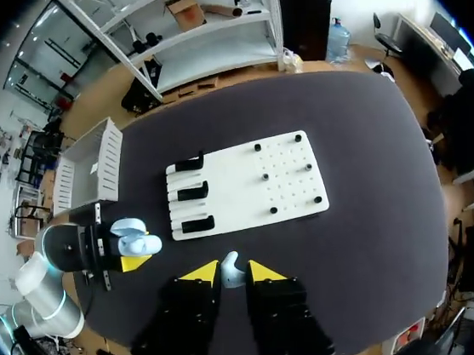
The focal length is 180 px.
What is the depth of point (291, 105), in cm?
34.0
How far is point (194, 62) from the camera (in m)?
1.258
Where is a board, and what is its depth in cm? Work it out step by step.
Position in the image: (245, 183)
Edges: (234, 145), (252, 228)
Apparent span = √((252 − 234)² + (228 − 145)²) = 85 px
Actual span ≈ 16.0 cm
Distance from the camera = focal length × actual span / apparent span = 180 × 16.0 / 85 = 33.9 cm
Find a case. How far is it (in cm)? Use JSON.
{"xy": [134, 245], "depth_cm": 15.9}
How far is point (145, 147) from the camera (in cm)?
40.0
